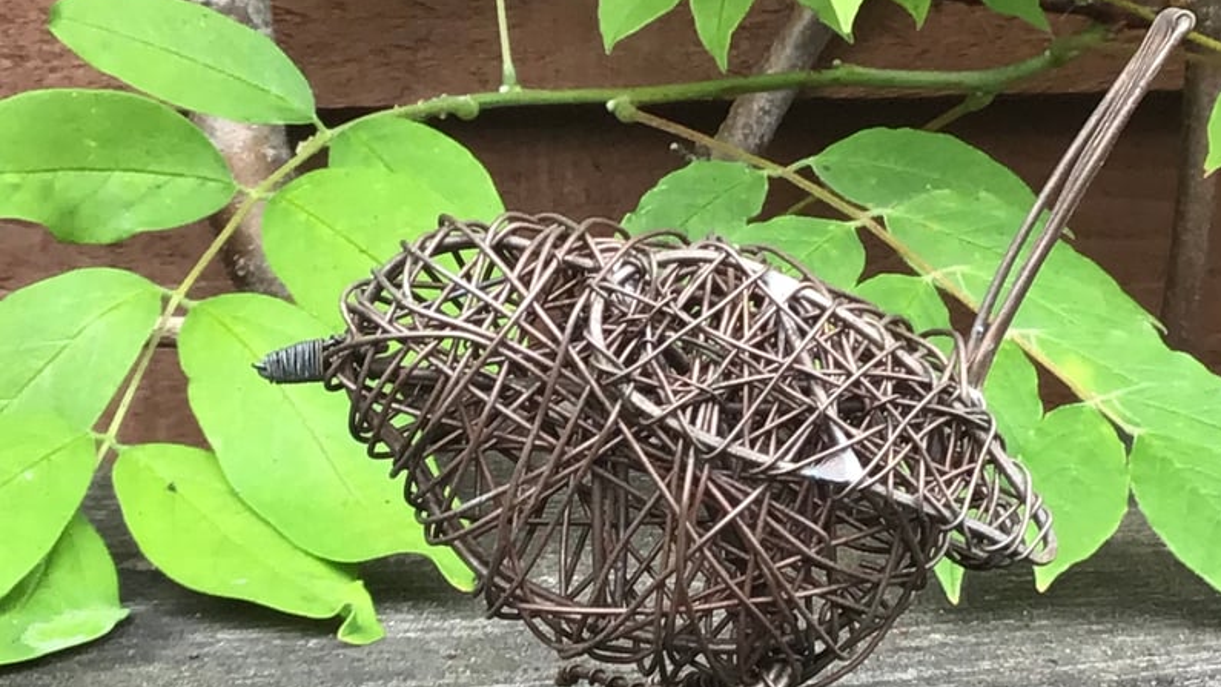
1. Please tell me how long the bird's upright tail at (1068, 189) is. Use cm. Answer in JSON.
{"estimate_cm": 7}
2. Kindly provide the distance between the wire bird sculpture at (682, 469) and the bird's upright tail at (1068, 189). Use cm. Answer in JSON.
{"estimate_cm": 8}
